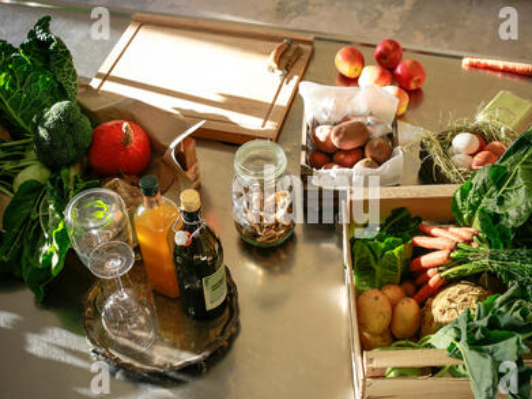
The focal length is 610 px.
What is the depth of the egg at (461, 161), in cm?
128.2
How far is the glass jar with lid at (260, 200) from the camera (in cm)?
119.1
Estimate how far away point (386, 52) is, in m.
1.537
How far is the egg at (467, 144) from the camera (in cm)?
128.7
